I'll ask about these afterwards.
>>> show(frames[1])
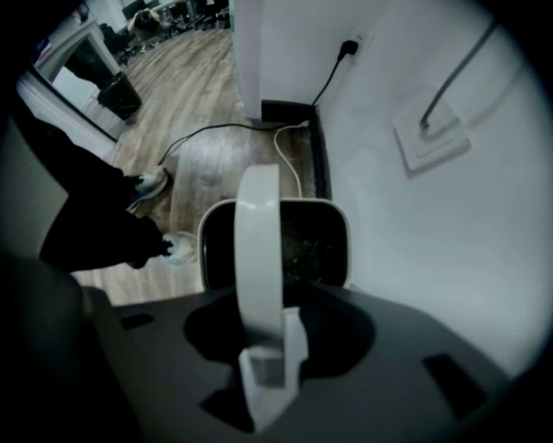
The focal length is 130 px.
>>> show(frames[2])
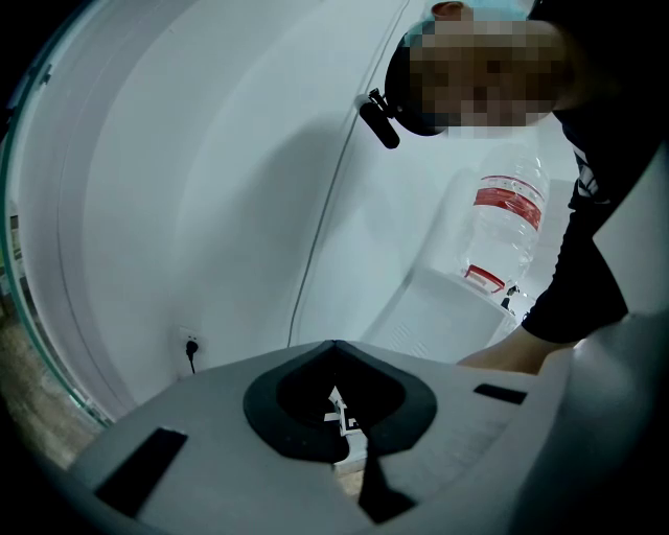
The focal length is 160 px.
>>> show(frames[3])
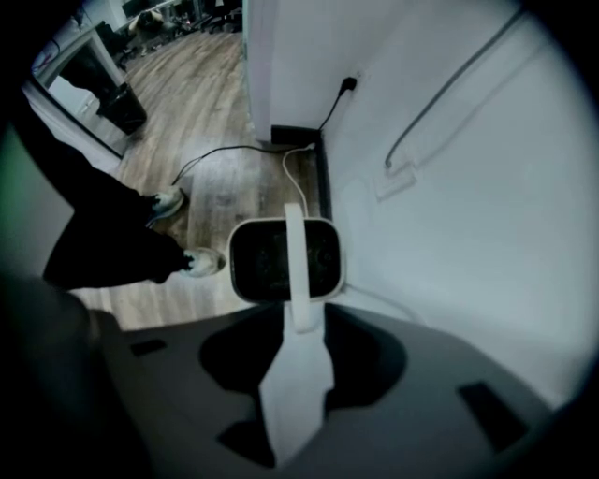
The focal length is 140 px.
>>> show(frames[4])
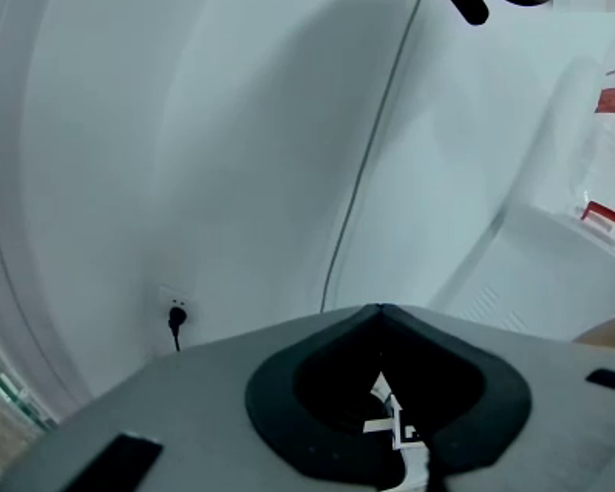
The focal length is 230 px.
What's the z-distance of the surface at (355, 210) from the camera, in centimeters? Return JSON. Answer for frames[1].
{"value_cm": 25}

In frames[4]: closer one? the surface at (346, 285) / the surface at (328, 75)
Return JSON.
{"value": "surface at (328, 75)"}

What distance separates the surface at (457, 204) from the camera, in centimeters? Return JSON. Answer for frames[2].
{"value_cm": 41}

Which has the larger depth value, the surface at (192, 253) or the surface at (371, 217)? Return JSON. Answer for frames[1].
{"value": "surface at (192, 253)"}

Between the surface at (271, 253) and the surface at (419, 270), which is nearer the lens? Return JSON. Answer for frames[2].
{"value": "surface at (271, 253)"}

